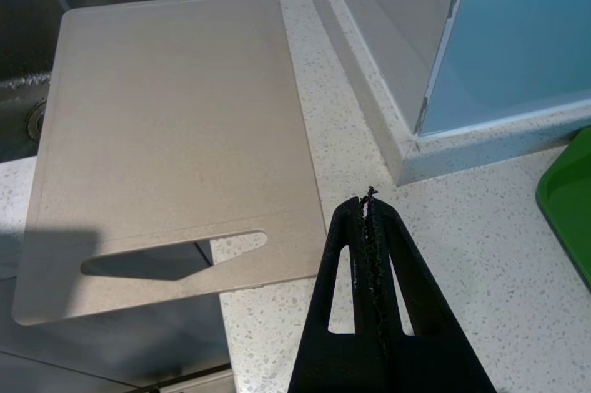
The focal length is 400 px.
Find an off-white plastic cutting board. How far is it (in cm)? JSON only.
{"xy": [173, 163], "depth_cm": 38.8}
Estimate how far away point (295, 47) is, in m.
0.455
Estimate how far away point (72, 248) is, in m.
0.343
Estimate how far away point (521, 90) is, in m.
0.319
